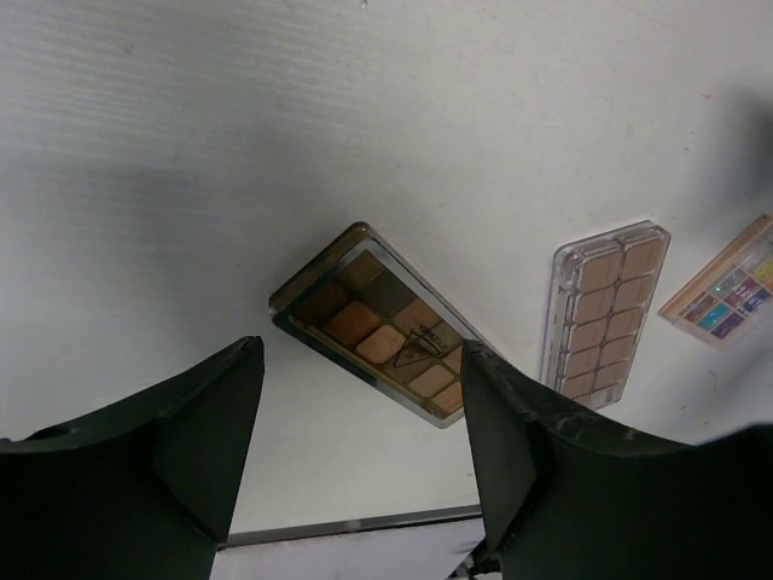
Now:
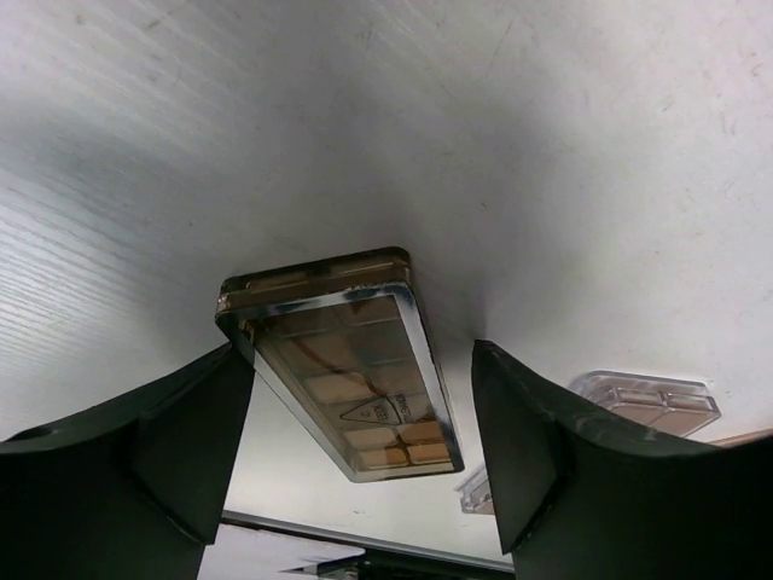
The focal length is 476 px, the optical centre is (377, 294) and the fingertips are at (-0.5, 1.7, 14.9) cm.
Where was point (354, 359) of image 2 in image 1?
[378, 315]
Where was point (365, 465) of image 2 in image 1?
[445, 410]
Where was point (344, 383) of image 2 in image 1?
[383, 339]
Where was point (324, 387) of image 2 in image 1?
[371, 349]
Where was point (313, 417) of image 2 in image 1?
[382, 380]
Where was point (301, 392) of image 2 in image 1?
[358, 360]
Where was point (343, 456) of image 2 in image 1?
[425, 408]
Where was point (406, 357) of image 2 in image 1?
[410, 296]
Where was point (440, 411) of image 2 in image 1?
[464, 332]
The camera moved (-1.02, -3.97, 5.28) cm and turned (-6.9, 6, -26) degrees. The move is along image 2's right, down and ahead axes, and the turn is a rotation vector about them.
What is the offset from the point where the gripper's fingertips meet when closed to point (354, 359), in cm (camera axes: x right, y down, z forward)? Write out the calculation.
In image 1: (378, 315)
Lens distortion: small
Without the rotation = (378, 315) rotated by (6.9, -6, 26) degrees = (333, 247)
Parallax in y = 247 − 359 = -112 px
Pixels from centre = 247 − 294 = -47 px
Depth = (focal length × move down − pixels from centre × move ahead) ÷ parallax = (476 × (-3.97) − (-47) × 5.28) ÷ (-112) = (-1889.72 − (-248.16)) ÷ (-112) = -1641.56 ÷ (-112) = 14.7 cm
Right of the camera = (x − centre x) × depth ÷ focal length = (354 − 377) × 14.7 ÷ 476 = -0.7 cm
Down from the camera = (y − centre y) × depth ÷ focal length = (359 − 294) × 14.7 ÷ 476 = 2.0 cm
From the fingertips = (right, down, depth) − fingertips = (-0.7, 2.0, 14.7) − (-0.5, 1.7, 14.9) = (-0.2, 0.3, -0.2) cm
Between the fingers? yes
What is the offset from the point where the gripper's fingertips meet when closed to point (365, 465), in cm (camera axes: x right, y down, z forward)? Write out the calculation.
In image 1: (445, 410)
Lens distortion: small
Without the rotation = (445, 410) rotated by (6.9, -6, 26) degrees = (352, 359)
Parallax in y = 359 − 465 = -106 px
Pixels from centre = 359 − 294 = 65 px
Depth = (focal length × move down − pixels from centre × move ahead) ÷ parallax = (476 × (-3.97) − 65 × 5.28) ÷ (-106) = (-1889.72 − 343.2) ÷ (-106) = -2232.92 ÷ (-106) = 21.1 cm
Right of the camera = (x − centre x) × depth ÷ focal length = (365 − 377) × 21.1 ÷ 476 = -0.5 cm
Down from the camera = (y − centre y) × depth ÷ focal length = (465 − 294) × 21.1 ÷ 476 = 7.6 cm
From the fingertips = (right, down, depth) − fingertips = (-0.5, 7.6, 21.1) − (-0.5, 1.7, 14.9) = (0.0, 5.9, 6.2) cm
Between the fingers? no
